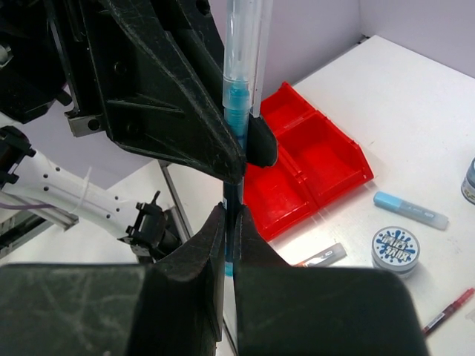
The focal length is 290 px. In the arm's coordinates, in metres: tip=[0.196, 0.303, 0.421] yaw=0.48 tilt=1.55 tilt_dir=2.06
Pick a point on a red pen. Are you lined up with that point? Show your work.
Red pen: at (454, 307)
Spot straight below the gripper: (232, 213)
Offset right in the picture: about 0.182 m
Offset up in the picture: about 0.035 m (measured in the arm's xy plane; from this camera angle, the point appears below the landing spot)
Picture right, in the arm's axes = (cos(yaw), sin(yaw)) = (cos(0.48), sin(0.48)) = (0.887, 0.462)
Picture up, in the arm's axes = (-sin(yaw), cos(yaw)) = (-0.462, 0.887)
Move = offset right * picture right + offset up * picture up = 0.182 * (0.887, 0.462) + 0.035 * (-0.462, 0.887) = (0.145, 0.115) m
Goal = tip + move = (0.196, 0.303) + (0.145, 0.115) = (0.341, 0.418) m
Distance to move = sqrt(0.145^2 + 0.115^2) = 0.185 m
Lined up (within 0.02 m)? 0.185 >= 0.02, so no
